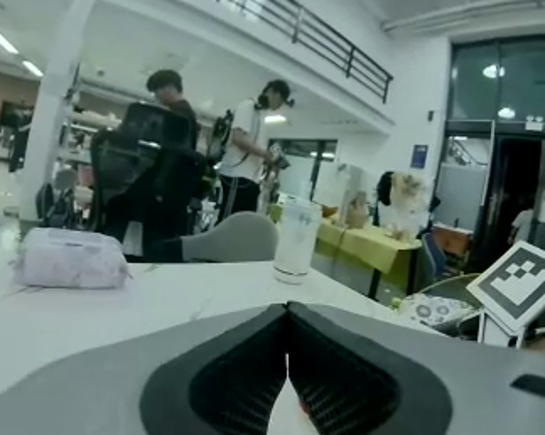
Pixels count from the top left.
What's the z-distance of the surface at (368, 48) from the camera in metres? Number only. 4.34
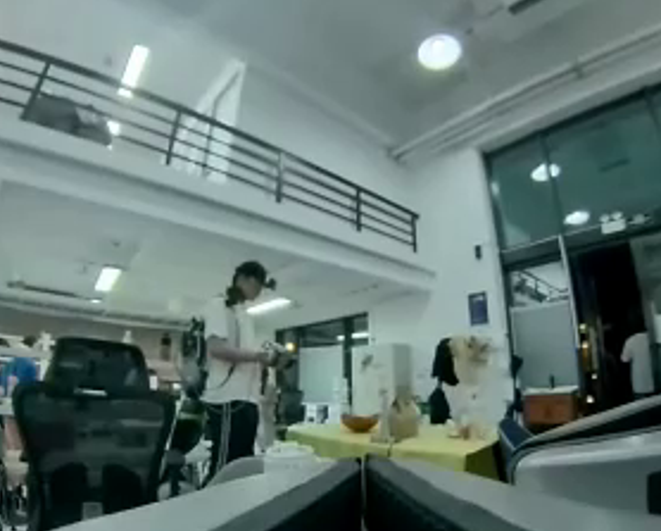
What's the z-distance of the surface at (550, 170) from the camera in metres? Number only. 4.82
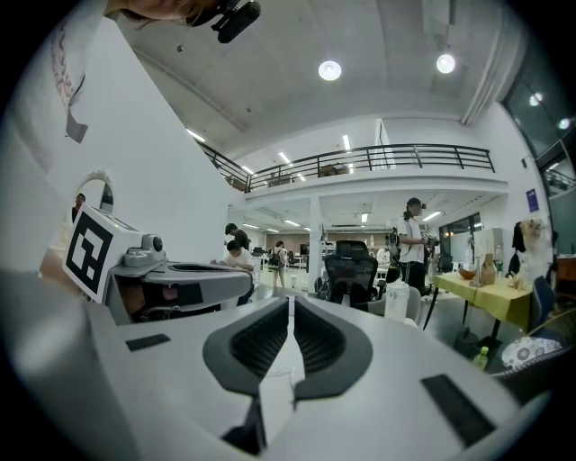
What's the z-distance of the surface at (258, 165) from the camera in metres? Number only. 7.11
